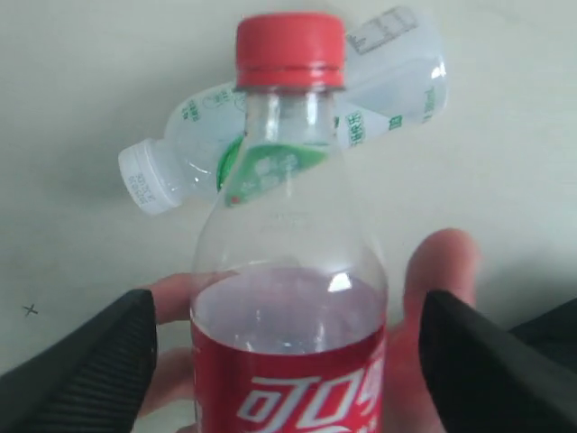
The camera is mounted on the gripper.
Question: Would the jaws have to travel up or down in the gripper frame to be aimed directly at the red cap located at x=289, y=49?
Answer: up

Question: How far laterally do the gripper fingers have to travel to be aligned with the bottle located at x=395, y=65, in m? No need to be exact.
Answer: right: 0.05 meters

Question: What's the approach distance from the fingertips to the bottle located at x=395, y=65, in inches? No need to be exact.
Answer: ~5 inches

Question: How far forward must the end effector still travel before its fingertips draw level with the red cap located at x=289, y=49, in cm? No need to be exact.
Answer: ~1 centimeter

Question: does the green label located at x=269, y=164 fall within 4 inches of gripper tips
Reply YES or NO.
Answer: YES

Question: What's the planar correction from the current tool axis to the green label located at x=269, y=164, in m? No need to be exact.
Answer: left: 0.01 meters, up: 0.04 meters

